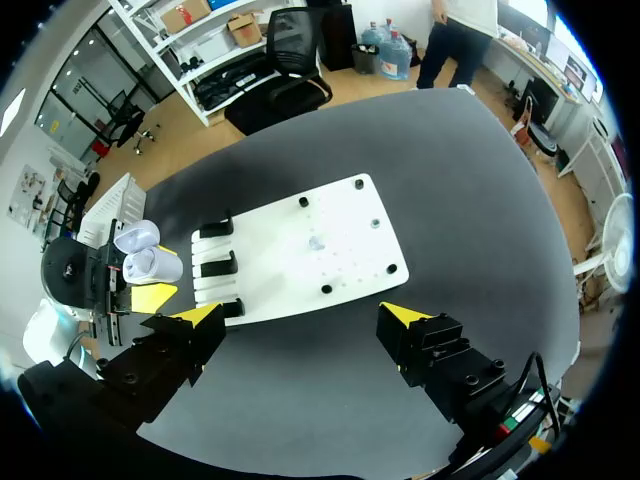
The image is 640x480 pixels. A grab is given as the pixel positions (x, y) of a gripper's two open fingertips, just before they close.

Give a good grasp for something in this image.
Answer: [[311, 258], [328, 237]]

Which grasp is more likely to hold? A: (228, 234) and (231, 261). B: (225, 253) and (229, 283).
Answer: B

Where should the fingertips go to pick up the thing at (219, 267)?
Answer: [[223, 255], [227, 283]]

